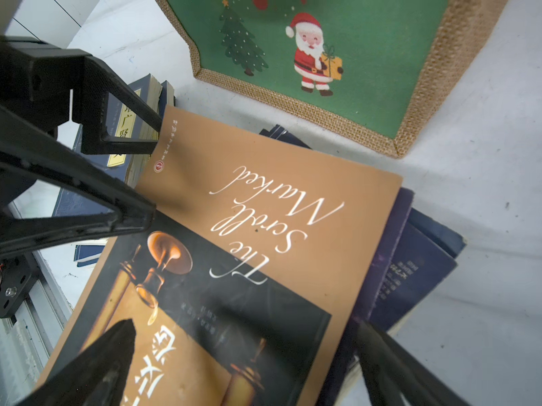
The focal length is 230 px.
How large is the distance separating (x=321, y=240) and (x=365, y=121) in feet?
0.418

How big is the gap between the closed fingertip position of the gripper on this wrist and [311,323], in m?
0.027

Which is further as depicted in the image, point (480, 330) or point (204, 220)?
point (480, 330)

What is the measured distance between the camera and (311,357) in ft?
0.309

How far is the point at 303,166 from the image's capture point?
0.119m

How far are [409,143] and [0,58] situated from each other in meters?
0.248

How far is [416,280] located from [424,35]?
112mm

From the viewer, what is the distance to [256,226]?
116 millimetres

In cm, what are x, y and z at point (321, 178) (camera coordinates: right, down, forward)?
(2.4, -1.1, 11.4)

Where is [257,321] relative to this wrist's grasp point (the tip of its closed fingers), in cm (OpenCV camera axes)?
(0.4, 0.0, 0.8)

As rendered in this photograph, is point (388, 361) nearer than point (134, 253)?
Yes

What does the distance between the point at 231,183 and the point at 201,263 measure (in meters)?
0.044

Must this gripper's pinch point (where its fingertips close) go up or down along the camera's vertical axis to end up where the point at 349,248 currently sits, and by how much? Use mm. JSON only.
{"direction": "up", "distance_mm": 32}

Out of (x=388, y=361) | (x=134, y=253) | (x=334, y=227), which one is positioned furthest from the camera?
(x=134, y=253)

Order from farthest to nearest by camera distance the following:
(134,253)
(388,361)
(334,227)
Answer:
(134,253), (334,227), (388,361)

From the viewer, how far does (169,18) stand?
222mm

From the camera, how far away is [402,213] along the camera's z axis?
0.105 meters

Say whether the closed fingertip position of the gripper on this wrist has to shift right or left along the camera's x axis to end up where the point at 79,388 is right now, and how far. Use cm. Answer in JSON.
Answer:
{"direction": "left", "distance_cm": 4.3}

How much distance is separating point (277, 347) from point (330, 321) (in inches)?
0.97

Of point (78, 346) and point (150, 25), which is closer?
point (78, 346)

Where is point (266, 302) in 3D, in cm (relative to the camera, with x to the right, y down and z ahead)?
(-0.3, 4.3, 10.4)

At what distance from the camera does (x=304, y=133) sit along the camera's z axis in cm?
21.7

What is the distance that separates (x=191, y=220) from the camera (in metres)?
0.128

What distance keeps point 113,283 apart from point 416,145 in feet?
0.755

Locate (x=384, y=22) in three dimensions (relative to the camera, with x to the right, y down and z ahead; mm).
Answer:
(60, -90, 129)

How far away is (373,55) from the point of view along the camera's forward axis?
0.484 feet

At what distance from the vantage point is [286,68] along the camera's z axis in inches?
7.97
